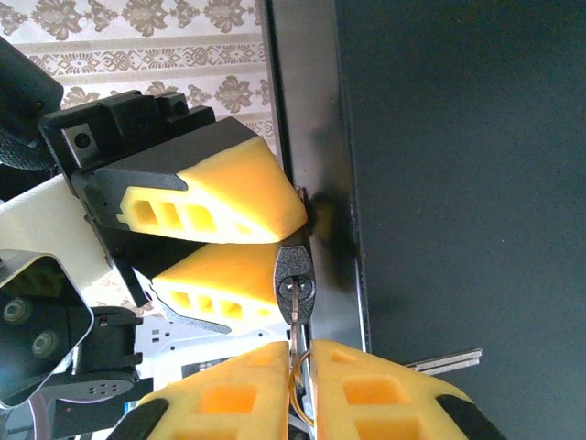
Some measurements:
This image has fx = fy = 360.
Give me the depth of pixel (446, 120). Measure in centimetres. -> The depth is 9.6 centimetres.
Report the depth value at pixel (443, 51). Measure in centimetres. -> The camera is 9.2 centimetres from pixel (443, 51).
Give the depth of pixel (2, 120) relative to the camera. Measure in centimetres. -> It's roughly 17.2 centimetres from the lens.
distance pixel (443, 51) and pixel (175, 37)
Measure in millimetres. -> Somewhere around 649 millimetres.
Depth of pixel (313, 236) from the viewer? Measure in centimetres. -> Depth: 13.0 centimetres.
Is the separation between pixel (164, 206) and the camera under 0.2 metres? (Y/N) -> Y
